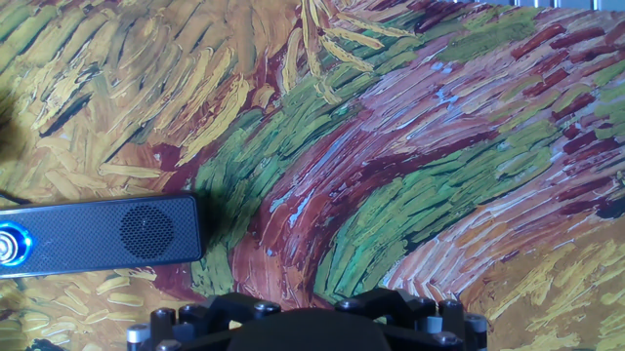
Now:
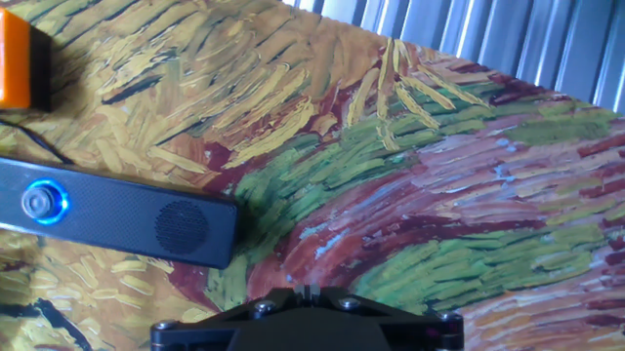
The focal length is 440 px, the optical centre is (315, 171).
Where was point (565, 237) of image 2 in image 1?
[521, 139]
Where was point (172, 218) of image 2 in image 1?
[136, 226]
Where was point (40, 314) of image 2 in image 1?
out of view
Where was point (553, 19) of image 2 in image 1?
out of view
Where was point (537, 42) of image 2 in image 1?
out of view
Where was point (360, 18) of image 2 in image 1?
out of view
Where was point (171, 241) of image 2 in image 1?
[141, 247]
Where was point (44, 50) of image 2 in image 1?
out of view
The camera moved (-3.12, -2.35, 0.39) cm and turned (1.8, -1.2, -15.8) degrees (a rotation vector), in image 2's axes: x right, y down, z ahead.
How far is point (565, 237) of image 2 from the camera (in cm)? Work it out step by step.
In image 1: (521, 139)
Lens distortion: small
Without the rotation = (521, 139) rotated by (-1.8, 1.2, 15.8) degrees = (531, 212)
Disparity in x = 531 - 565 = -34 px
Pixels from centre = 531 - 315 = 216 px
Depth = (focal length * move right - pixels from centre * move ahead) / disparity = (440 * (-3.12) - 216 * 0.39) / (-34) = (-1372.8 - 84.24) / (-34) = -1457.04 / (-34) = 42.9 cm
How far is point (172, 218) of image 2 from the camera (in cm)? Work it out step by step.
In image 1: (136, 226)
Lens distortion: small
Without the rotation = (136, 226) rotated by (-1.8, 1.2, 15.8) degrees = (136, 190)
Disparity in x = 136 - 172 = -36 px
Pixels from centre = 136 - 315 = -179 px
Depth = (focal length * move right - pixels from centre * move ahead) / disparity = (440 * (-3.12) - (-179) * 0.39) / (-36) = (-1372.8 - (-69.81)) / (-36) = -1302.99 / (-36) = 36.2 cm
